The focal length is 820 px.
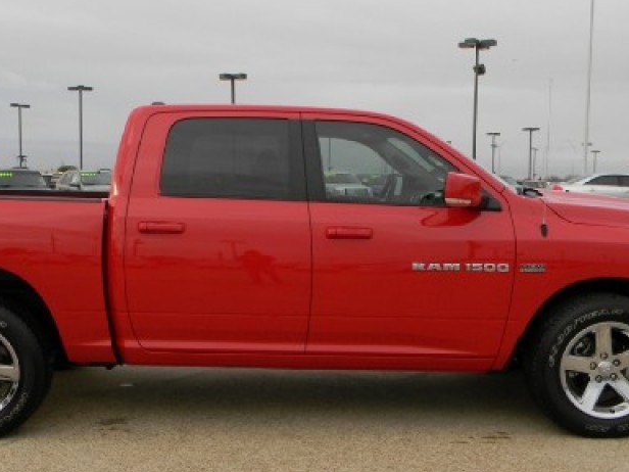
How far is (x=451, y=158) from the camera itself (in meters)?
4.53

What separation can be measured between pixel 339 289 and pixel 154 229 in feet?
3.38

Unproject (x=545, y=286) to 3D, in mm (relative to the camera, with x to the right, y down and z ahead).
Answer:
(1230, 272, 4467)

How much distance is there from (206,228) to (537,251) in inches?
69.2

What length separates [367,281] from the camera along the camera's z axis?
14.3 ft

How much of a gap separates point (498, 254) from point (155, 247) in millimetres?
1819

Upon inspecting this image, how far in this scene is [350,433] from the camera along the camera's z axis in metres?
4.55

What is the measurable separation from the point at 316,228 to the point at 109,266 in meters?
1.12

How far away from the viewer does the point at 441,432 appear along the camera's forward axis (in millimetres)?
4629

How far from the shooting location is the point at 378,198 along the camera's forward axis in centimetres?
448

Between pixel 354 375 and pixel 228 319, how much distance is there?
70.4 inches

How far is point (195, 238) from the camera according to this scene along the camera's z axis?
4.29 m

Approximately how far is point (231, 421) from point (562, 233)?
213 cm

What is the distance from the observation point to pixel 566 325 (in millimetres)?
4450

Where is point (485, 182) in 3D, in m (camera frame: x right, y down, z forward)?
(0.93, -0.29, 4.54)

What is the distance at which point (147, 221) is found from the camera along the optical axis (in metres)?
4.30

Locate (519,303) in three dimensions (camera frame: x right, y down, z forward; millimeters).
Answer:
(1092, 365, 4467)

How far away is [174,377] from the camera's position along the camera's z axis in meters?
5.74
